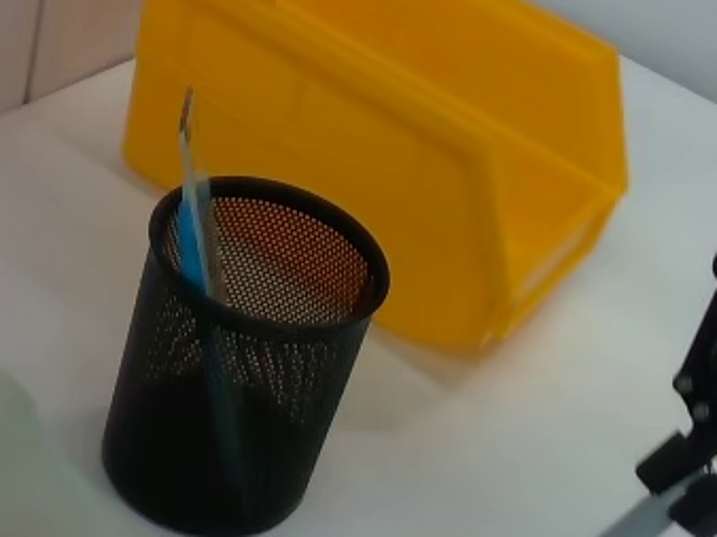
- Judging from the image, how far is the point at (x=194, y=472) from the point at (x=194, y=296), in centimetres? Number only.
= 7.4
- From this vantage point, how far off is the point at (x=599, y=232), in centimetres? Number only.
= 63.2
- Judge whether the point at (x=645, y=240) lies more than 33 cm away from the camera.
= yes
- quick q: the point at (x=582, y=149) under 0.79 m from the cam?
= yes
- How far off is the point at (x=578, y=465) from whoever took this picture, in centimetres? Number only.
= 54.9
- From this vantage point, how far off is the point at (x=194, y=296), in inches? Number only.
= 16.0
